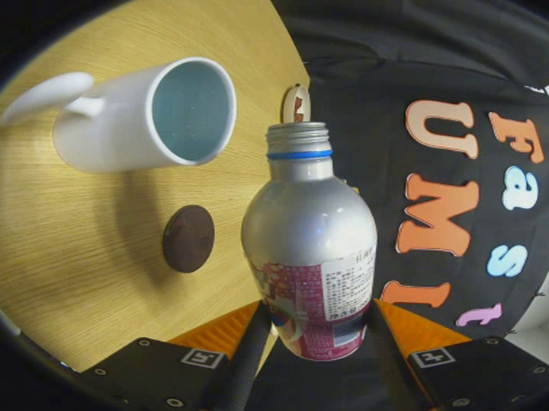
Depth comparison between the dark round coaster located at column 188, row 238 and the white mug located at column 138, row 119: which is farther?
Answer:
Farther: the dark round coaster
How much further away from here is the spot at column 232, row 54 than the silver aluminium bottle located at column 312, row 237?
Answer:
Just about 24.4 cm.
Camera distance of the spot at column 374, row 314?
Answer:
Depth: 11.9 cm.
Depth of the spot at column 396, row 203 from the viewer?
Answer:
Close to 78.2 cm.
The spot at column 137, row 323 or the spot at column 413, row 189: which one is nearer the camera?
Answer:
That would be the spot at column 137, row 323.
